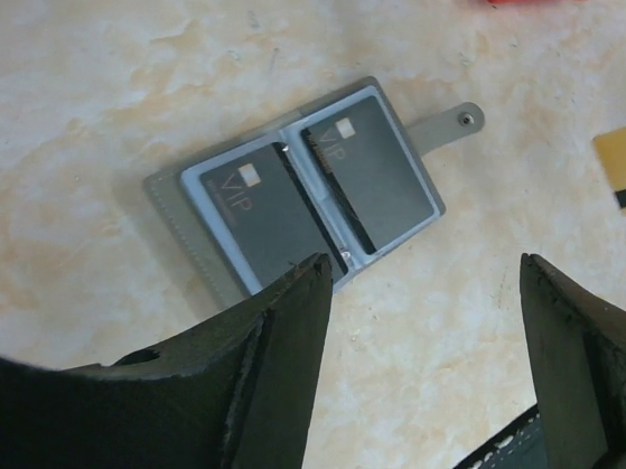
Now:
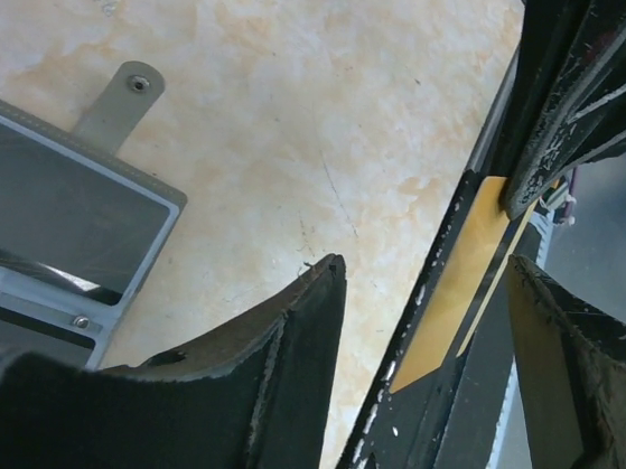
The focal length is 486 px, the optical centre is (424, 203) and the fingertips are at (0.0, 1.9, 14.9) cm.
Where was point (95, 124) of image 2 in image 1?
[421, 132]
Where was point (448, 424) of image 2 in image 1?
out of view
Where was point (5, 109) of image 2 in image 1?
[383, 97]
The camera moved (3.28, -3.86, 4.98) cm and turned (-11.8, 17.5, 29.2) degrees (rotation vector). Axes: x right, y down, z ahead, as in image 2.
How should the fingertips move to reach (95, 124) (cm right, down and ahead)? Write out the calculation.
Same point in image 1: (421, 132)
Lens distortion: small
With the camera's turn undone = (421, 132) rotated by (11.8, -17.5, -29.2) degrees = (203, 73)
Disparity in x = 203 - 95 = 108 px
Pixels from centre = 203 - 424 = -221 px
Depth = (focal length * move right - pixels from centre * move ahead) / disparity = (486 * 3.28 - (-221) * 4.98) / 108 = (1594.08 - (-1100.58)) / 108 = 2694.66 / 108 = 25.0 cm
Right of the camera: about -17.2 cm
Down from the camera: about -4.1 cm
Offset = (right, down, depth) - fingertips = (-17.2, -4.1, 25.0) - (0.0, 1.9, 14.9) = (-17.2, -6.0, 10.1) cm
Between the fingers? no
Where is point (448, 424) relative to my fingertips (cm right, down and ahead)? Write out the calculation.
Same point in image 1: out of view, so can't triangulate
Depth: about 35.2 cm
Right of the camera = (x - centre x) * depth / focal length = (448 - 424) * 35.2 / 486 = 1.7 cm
Down from the camera = (y - centre y) * depth / focal length = (424 - 203) * 35.2 / 486 = 16.0 cm
Offset = (right, down, depth) - fingertips = (1.7, 16.0, 35.2) - (0.0, 1.9, 14.9) = (1.7, 14.1, 20.3) cm
Between the fingers? no
